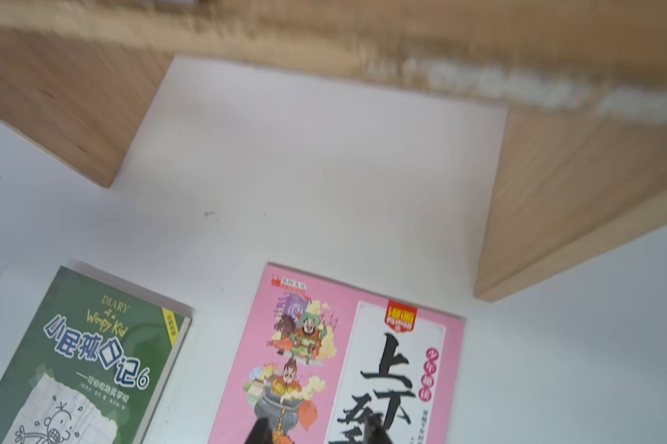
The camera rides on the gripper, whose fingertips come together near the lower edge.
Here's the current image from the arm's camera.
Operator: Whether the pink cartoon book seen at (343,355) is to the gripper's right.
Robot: yes
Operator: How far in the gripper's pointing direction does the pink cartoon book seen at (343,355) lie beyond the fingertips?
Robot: The pink cartoon book seen at (343,355) is 5.5 inches ahead.
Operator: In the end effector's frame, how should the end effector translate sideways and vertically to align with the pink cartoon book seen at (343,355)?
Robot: To center the pink cartoon book seen at (343,355) on the tool axis, the gripper moves 0.9 inches to the right and 4.0 inches down.
